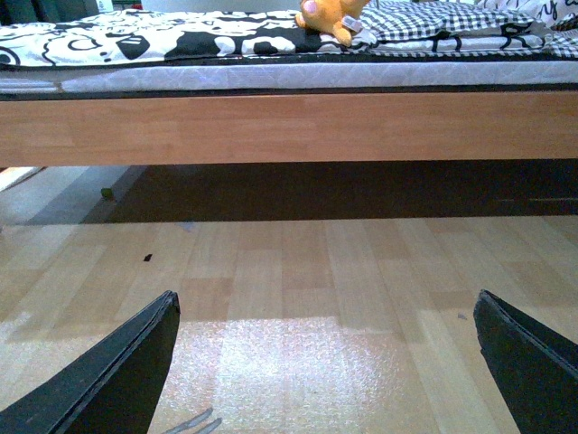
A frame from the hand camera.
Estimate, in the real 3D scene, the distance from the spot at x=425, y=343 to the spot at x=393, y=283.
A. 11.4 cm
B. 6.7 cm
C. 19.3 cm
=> C
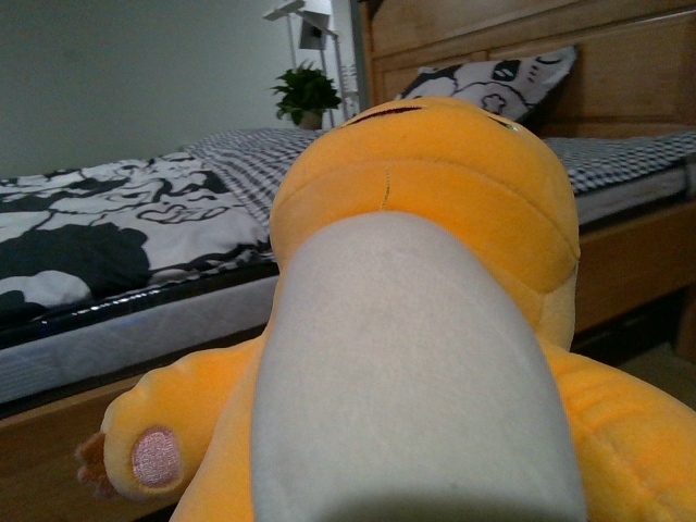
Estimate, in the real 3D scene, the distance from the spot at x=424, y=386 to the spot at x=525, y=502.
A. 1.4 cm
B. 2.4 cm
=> B
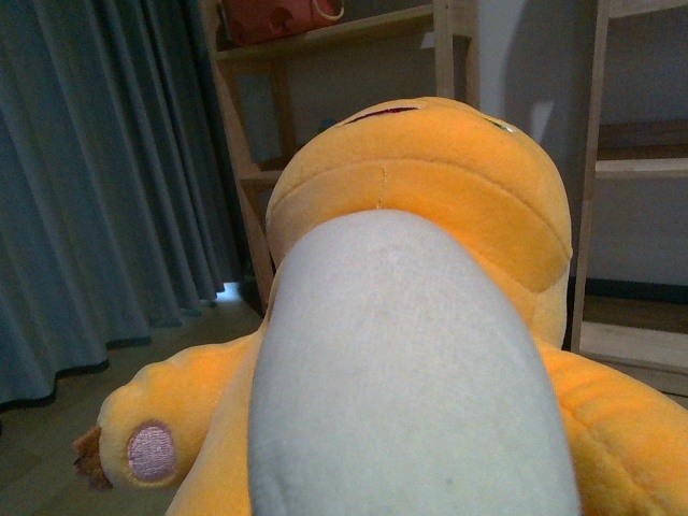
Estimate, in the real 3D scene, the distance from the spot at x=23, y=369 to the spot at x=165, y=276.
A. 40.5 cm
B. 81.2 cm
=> A
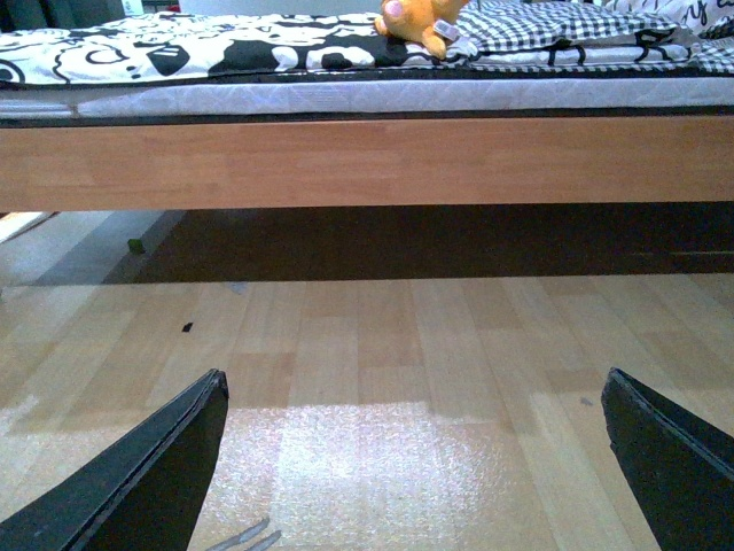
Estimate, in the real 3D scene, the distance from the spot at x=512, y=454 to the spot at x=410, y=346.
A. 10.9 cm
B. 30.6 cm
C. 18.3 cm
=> B
